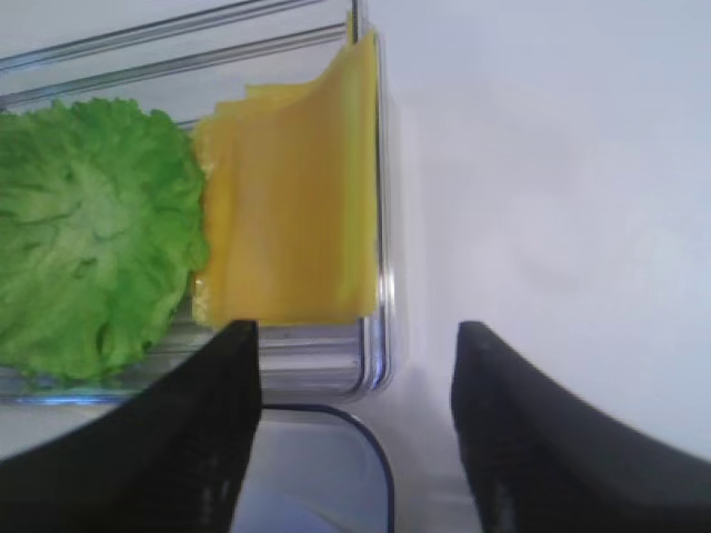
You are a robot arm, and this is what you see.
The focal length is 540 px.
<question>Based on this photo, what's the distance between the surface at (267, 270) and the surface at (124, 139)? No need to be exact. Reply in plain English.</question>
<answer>Around 4 inches.</answer>
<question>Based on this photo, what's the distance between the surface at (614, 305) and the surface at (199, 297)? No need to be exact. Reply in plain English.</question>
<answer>Around 6 inches.</answer>
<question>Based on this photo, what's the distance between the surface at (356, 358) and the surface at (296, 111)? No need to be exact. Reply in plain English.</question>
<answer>Around 4 inches.</answer>
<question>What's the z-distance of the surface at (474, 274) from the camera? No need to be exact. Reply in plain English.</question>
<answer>Estimated at 9 inches.</answer>
